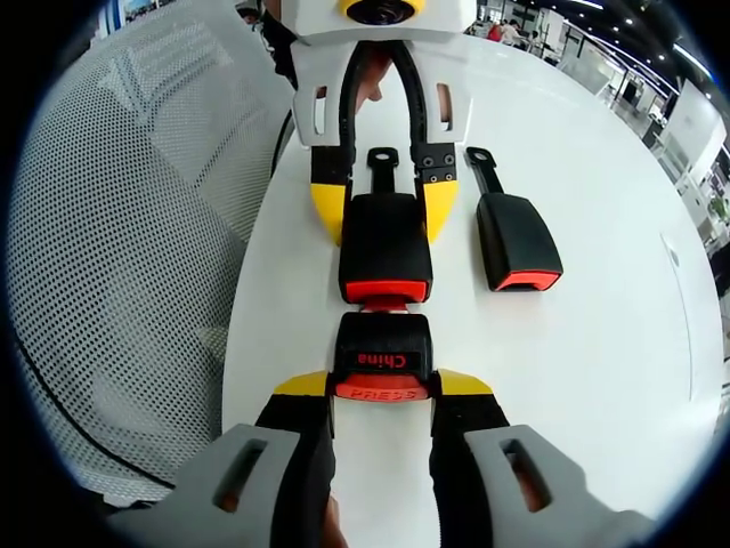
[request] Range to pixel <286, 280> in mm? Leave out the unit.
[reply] 161
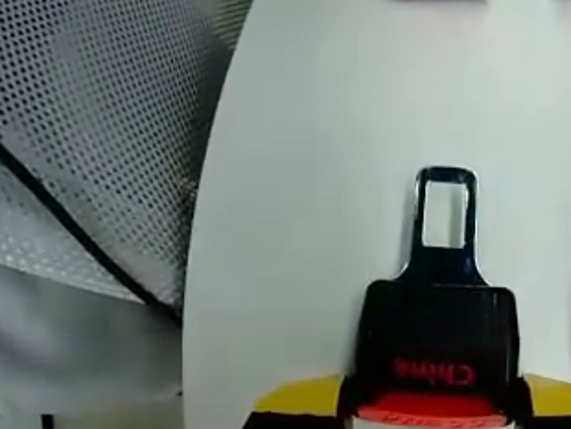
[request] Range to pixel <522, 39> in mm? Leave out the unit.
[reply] 152
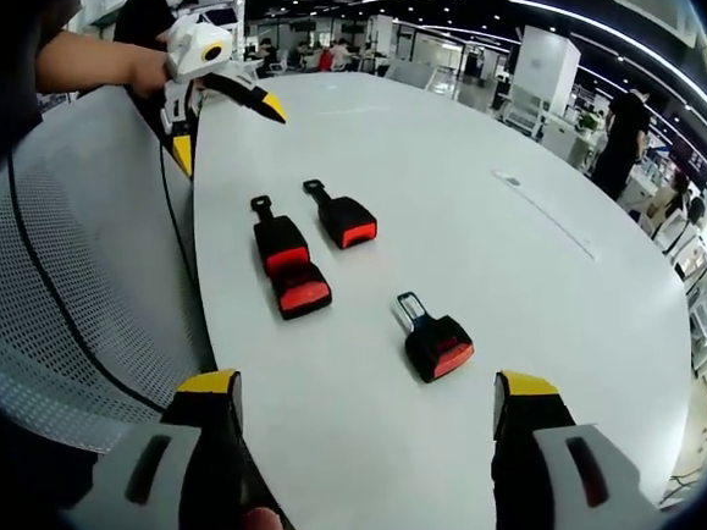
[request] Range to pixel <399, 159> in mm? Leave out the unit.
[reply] 498
